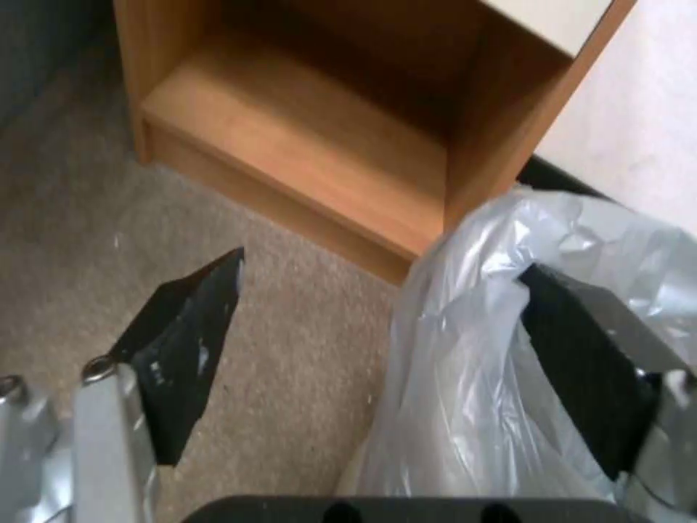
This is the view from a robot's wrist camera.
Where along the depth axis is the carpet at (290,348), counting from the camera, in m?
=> ~0.407m
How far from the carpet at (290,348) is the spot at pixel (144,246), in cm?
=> ~18.7cm
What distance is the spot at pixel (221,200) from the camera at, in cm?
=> ~45.5cm
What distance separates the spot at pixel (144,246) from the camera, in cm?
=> ~40.1cm
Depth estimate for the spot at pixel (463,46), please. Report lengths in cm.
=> ~56.2cm
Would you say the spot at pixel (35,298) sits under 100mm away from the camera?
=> Nope
